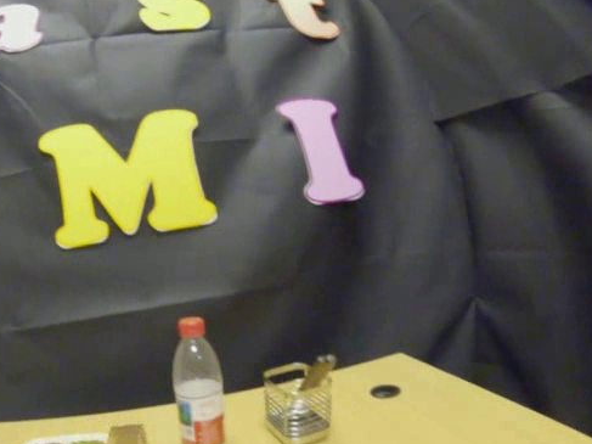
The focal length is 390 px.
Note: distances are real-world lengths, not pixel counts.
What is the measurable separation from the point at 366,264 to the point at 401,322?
0.681ft

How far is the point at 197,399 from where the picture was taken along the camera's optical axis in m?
0.425

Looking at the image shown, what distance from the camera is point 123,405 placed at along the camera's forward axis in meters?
0.693

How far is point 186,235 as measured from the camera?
2.741ft

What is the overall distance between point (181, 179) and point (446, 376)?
735mm

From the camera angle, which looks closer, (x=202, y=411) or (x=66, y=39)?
(x=202, y=411)

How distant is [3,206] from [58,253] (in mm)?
181

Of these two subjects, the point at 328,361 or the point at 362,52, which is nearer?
the point at 328,361

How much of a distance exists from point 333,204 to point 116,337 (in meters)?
0.627

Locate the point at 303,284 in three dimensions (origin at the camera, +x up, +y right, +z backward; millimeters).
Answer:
(-165, 19, -926)

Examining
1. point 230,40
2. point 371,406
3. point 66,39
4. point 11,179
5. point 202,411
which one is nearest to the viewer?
point 202,411

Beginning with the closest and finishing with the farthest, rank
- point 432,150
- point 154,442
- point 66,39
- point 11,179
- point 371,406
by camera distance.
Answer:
point 154,442
point 371,406
point 11,179
point 66,39
point 432,150

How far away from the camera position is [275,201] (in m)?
0.919

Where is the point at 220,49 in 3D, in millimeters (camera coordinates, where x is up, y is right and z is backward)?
(544, -149, -961)

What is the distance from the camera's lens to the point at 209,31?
3.131 ft

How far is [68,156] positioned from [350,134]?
2.309ft

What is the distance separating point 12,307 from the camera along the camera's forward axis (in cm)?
62.9

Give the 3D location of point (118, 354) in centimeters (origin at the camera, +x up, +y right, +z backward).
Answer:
(-31.7, -36.4, -71.2)

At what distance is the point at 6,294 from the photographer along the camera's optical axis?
62.9 cm

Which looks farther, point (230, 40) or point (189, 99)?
point (230, 40)

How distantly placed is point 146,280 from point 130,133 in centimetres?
39.0

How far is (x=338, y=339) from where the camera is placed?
951 mm

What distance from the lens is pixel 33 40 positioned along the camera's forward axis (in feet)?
2.466
